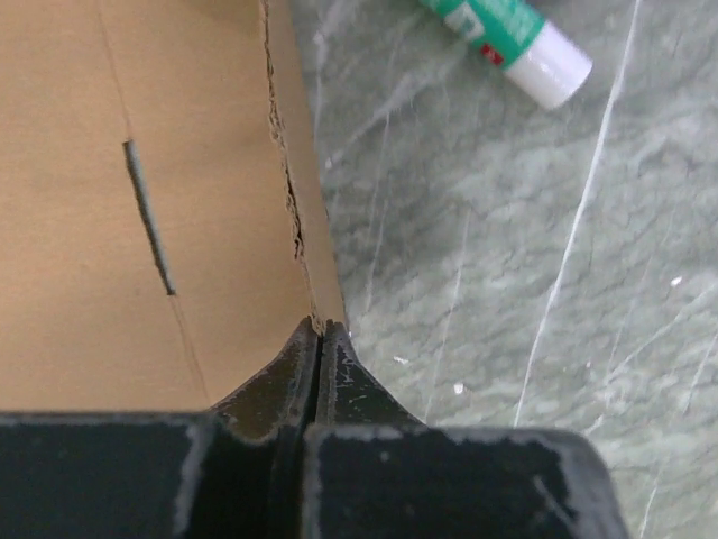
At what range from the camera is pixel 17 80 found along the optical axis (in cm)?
16.6

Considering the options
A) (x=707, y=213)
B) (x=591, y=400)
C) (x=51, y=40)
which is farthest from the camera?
(x=591, y=400)

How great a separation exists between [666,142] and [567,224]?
0.046 metres

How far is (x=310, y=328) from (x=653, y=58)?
155 mm

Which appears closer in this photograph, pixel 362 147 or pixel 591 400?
pixel 362 147

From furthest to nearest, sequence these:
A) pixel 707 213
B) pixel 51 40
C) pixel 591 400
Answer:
pixel 591 400, pixel 707 213, pixel 51 40

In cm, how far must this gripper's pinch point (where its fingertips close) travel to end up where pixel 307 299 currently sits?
4.8

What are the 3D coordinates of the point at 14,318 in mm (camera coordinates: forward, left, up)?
(191, 141, -20)

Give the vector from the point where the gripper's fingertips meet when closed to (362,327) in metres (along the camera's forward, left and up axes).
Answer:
(0.050, -0.012, -0.005)

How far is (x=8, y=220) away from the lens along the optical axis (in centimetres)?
18.0

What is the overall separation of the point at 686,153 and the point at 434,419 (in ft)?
0.476

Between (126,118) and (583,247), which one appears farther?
(583,247)

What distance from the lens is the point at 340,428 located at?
0.034 meters

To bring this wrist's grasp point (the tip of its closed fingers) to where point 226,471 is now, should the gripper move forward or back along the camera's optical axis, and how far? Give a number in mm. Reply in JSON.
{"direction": "back", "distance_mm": 110}

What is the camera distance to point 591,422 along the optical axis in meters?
0.218

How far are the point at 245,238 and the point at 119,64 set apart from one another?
0.245ft

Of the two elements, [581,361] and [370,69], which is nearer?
[370,69]

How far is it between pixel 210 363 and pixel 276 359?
10.5cm

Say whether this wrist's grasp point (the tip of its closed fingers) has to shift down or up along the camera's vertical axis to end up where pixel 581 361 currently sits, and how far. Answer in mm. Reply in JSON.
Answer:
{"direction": "down", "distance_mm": 21}

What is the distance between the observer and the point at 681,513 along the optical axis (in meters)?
0.235

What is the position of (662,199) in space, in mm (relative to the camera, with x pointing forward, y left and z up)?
(190, -118, 27)

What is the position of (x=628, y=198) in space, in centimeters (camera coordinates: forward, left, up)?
(18.9, -10.4, 2.7)

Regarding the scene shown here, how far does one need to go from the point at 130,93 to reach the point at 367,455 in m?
0.176

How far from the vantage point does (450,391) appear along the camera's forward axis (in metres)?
0.210

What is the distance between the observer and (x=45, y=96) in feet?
0.552

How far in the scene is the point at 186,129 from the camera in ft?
0.570

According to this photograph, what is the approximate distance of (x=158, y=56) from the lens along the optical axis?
6.55 inches
